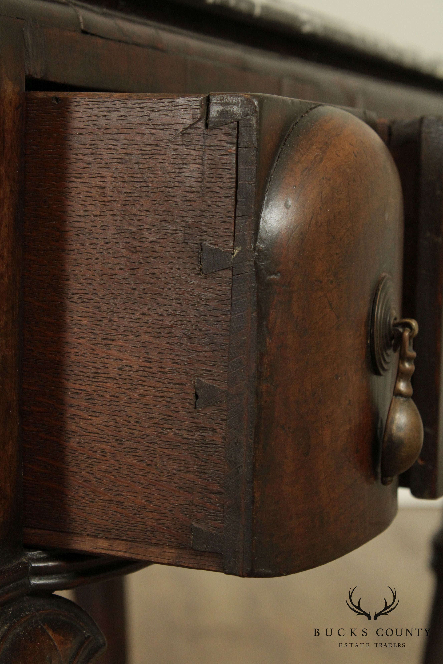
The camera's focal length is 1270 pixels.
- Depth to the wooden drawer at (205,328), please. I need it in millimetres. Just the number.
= 364
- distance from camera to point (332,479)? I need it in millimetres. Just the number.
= 388
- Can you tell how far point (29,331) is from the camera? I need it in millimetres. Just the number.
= 386
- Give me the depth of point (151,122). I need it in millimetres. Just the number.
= 369
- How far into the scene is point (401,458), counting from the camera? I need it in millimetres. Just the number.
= 404
